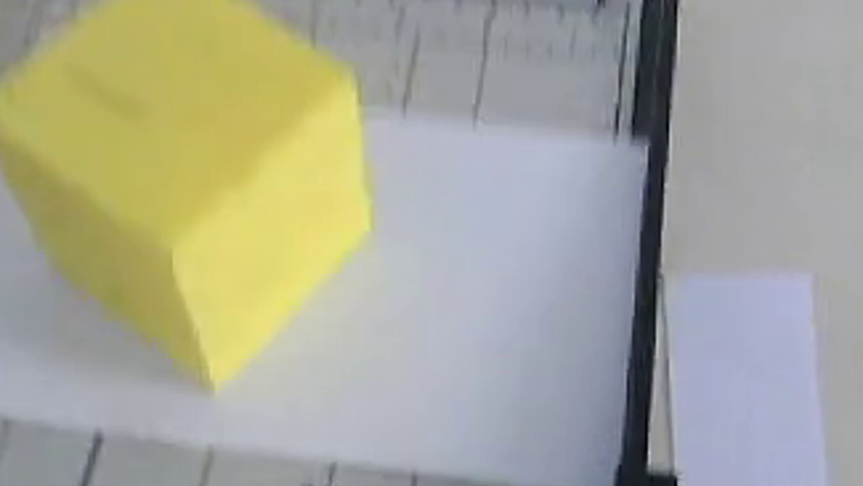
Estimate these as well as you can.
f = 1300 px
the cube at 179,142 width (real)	8.4 cm.
